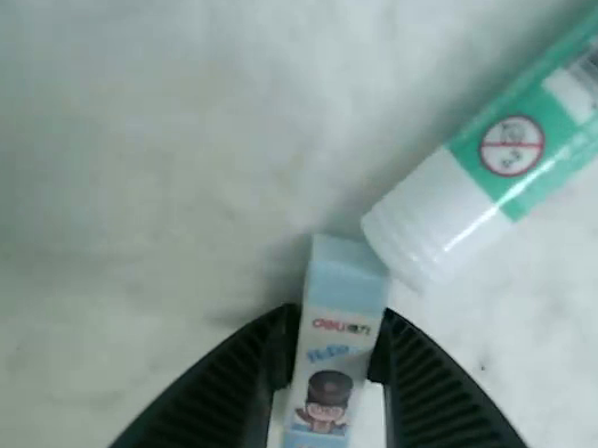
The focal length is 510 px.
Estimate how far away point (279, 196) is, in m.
0.133
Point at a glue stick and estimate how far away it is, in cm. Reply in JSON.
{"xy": [516, 147], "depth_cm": 11.2}
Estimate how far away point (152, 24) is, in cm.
11.2
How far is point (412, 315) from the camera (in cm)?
15.7
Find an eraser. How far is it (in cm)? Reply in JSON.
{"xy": [331, 365], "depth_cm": 13.0}
